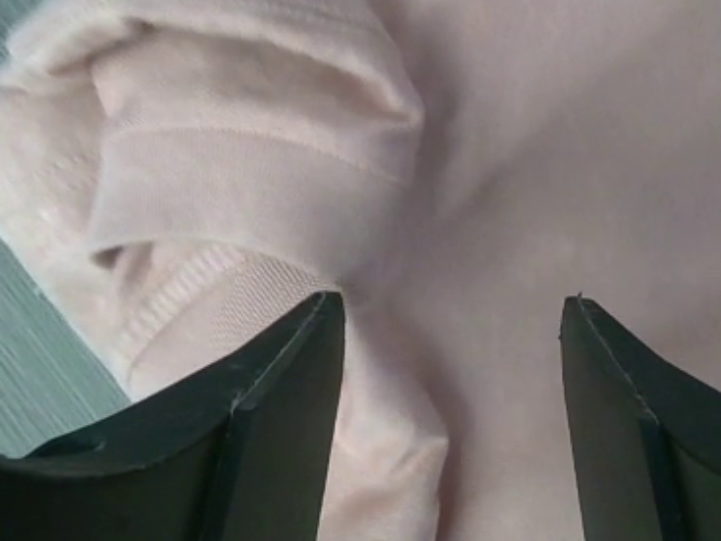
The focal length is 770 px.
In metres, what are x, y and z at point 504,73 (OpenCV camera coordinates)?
(0.031, -0.042, 0.159)

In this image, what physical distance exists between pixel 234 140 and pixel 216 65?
0.015m

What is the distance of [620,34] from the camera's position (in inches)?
5.93

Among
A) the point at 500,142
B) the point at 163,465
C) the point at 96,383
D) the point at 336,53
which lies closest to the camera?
the point at 163,465

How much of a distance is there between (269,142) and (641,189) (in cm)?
7.9

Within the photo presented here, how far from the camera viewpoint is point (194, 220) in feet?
0.505

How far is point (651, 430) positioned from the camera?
8.1cm

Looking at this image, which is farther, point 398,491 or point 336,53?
point 398,491

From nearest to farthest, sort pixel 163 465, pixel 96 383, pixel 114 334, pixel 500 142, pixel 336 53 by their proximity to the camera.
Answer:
pixel 163 465
pixel 336 53
pixel 500 142
pixel 114 334
pixel 96 383

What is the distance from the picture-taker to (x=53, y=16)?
0.151m

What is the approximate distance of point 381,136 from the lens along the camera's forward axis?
0.489 feet

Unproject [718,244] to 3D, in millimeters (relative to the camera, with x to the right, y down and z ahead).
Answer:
(77, -6, 158)

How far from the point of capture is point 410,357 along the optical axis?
0.610 feet

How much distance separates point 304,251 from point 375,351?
0.114ft

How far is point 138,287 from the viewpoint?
17.8 cm

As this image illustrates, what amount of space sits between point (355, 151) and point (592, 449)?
0.071 metres

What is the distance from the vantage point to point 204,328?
0.171 m

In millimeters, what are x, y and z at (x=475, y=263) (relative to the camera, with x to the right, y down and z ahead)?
(27, -2, 176)

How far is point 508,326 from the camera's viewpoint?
179mm

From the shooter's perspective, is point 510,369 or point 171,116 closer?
point 171,116
